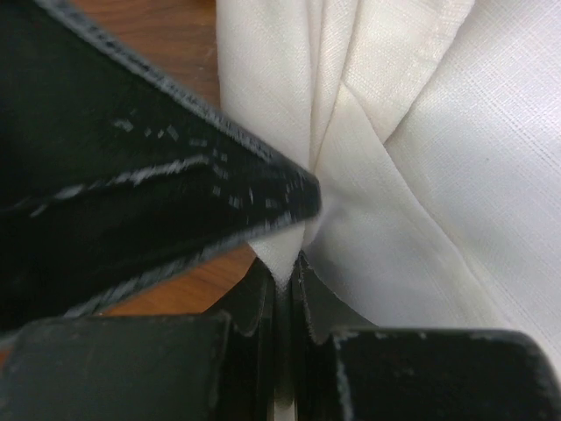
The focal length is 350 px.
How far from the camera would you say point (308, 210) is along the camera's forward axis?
106 millimetres

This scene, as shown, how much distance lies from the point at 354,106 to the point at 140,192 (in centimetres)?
7.5

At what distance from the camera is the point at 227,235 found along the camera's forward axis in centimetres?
9.0

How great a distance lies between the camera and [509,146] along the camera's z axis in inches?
4.19

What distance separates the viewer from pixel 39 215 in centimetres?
6.6

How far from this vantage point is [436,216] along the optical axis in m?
0.12

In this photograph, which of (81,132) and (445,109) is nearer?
(81,132)

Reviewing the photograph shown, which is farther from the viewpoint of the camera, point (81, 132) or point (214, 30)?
point (214, 30)

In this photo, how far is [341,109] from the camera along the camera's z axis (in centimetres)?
11.7

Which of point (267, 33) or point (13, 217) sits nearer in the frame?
point (13, 217)

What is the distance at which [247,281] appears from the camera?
0.11 meters

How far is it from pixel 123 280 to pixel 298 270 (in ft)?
0.19

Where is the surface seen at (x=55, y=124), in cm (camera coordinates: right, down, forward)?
(-4.6, -1.8, 6.7)

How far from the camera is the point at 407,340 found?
3.2cm

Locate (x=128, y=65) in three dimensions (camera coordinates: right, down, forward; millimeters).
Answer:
(-35, -33, 74)

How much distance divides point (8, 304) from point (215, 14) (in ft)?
0.48

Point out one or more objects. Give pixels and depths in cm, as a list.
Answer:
- napkin [395,158]: 12.1 cm
